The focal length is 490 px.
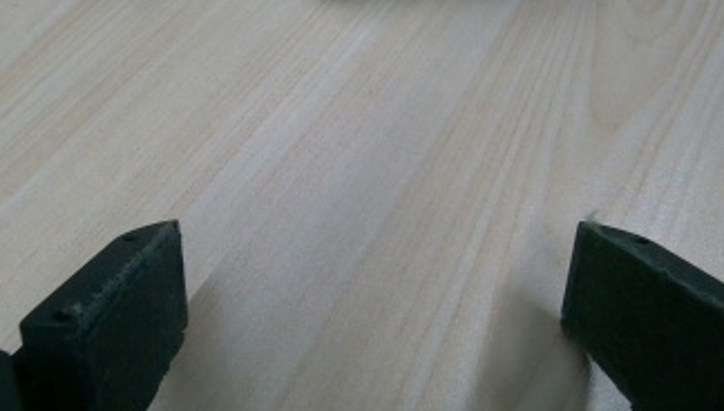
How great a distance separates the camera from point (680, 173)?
12.6cm

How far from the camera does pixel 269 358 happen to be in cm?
9.8

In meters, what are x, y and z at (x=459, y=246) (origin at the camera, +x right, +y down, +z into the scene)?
(0.022, 0.010, 0.113)

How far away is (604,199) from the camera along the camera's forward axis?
12.1cm

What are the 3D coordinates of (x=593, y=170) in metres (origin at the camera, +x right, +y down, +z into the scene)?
(0.058, -0.009, 0.125)

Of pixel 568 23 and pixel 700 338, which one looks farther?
pixel 568 23

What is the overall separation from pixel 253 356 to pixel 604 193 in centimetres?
9.2

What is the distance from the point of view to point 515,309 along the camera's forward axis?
0.106 meters

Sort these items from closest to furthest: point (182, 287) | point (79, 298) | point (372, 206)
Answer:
point (79, 298) → point (182, 287) → point (372, 206)

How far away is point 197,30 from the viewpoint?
144 millimetres

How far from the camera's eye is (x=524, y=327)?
0.104 m

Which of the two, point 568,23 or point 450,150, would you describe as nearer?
point 450,150

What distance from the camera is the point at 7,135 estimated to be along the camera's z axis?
4.78 inches

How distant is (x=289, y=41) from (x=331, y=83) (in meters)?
0.021

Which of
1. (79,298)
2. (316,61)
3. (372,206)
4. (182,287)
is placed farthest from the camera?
(316,61)

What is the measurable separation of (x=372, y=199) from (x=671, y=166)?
0.253 ft

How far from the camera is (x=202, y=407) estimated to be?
92 millimetres

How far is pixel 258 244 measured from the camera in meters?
0.110

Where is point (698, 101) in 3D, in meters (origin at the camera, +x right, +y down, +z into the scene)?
(0.092, -0.028, 0.139)

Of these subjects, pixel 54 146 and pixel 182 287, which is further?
pixel 54 146

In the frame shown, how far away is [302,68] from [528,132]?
0.210 ft

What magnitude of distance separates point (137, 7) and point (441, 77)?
0.314 ft

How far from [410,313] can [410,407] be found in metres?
0.019
